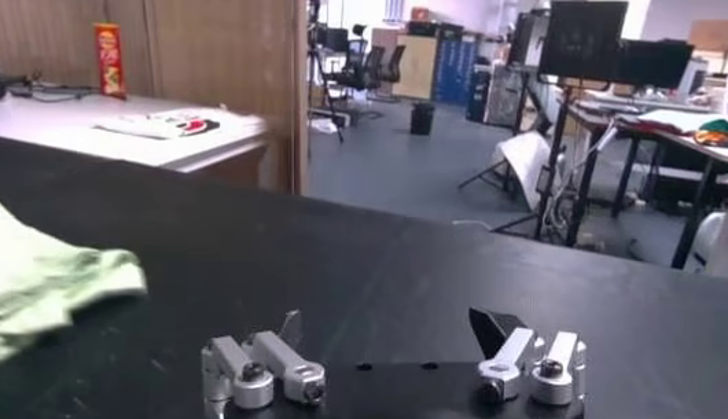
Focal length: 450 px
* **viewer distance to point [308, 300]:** 0.43 m
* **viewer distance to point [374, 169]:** 3.78 m
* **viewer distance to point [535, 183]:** 3.16 m
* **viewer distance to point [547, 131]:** 3.80 m
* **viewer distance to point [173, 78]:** 1.55 m
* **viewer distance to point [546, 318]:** 0.43 m
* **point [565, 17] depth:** 1.99 m
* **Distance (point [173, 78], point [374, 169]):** 2.35 m
